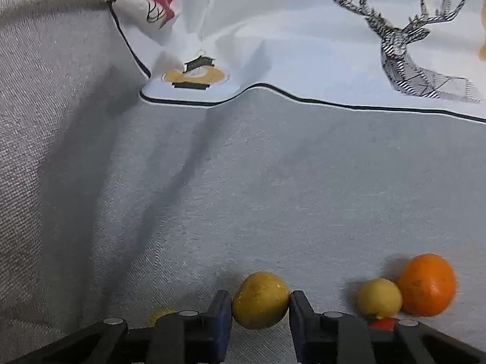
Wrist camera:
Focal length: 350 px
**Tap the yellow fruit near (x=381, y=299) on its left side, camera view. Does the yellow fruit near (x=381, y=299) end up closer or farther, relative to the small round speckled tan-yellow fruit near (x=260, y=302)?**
farther

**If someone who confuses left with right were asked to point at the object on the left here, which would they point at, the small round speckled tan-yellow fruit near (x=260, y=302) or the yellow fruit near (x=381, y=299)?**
the yellow fruit

